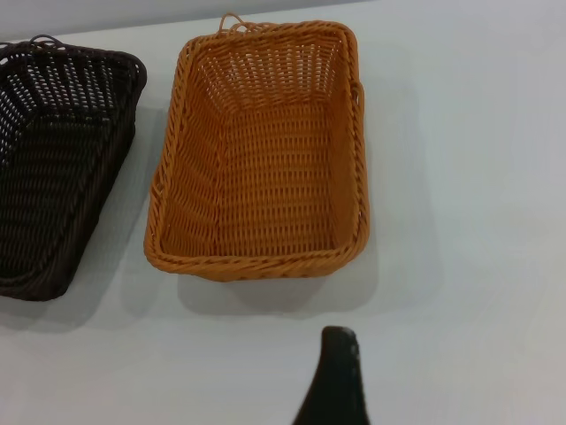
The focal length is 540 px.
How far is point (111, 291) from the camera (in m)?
0.54
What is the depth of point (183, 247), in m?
0.50
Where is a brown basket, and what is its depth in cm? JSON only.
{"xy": [265, 151], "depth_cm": 59.9}
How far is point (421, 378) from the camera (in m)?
0.46
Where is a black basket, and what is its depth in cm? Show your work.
Pixel: (57, 169)
Edges: (73, 45), (73, 278)
Size in pixels = 278 - 45 = 233 px
Physical size: about 26.2 cm
Distance from the camera = focal length * physical size / size in pixels = 540 * 26.2 / 233 = 60.7 cm
